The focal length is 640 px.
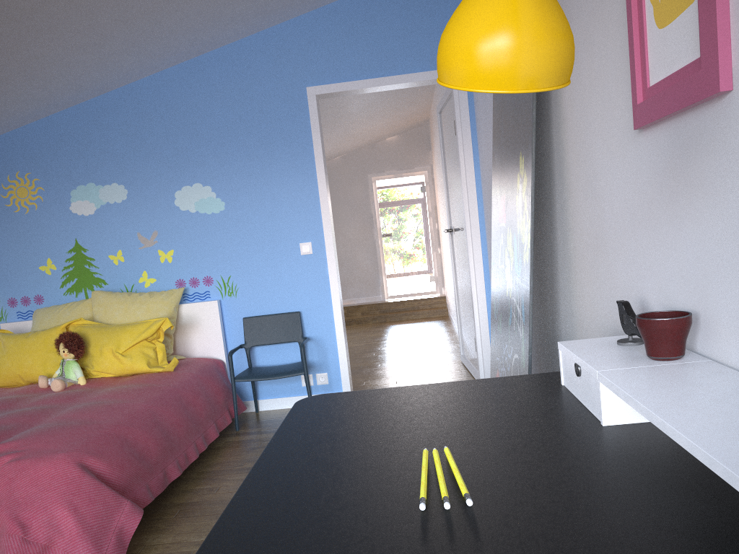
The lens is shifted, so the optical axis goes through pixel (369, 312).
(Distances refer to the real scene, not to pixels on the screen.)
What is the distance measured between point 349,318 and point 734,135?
31.0ft

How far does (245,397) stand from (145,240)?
128 centimetres

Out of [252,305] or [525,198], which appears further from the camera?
[252,305]

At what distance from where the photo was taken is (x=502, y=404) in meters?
1.32

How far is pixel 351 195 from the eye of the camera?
10.7m

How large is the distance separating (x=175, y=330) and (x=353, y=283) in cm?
664

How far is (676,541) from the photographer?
0.71 meters

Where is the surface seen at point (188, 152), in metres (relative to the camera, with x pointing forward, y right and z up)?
(4.28, -1.21, 1.07)

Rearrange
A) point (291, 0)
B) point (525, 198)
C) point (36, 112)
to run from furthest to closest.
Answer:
point (36, 112), point (291, 0), point (525, 198)

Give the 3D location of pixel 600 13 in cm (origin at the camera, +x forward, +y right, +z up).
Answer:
(152, 55, 71)

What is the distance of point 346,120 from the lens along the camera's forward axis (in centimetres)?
794

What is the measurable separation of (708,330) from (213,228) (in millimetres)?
3663

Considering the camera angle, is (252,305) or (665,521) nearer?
(665,521)

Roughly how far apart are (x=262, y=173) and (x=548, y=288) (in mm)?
2450

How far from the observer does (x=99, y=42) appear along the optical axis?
3.52m

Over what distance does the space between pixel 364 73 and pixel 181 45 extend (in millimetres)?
1146

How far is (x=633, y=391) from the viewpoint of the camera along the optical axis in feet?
3.18

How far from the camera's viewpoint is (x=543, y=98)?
2.20 metres

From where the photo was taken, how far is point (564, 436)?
1.08m

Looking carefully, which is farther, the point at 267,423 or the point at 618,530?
the point at 267,423

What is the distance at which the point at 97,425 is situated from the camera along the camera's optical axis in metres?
2.79

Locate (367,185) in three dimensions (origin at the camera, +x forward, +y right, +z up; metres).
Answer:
(10.66, -0.03, 2.11)

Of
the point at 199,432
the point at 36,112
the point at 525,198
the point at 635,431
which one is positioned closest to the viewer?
the point at 635,431
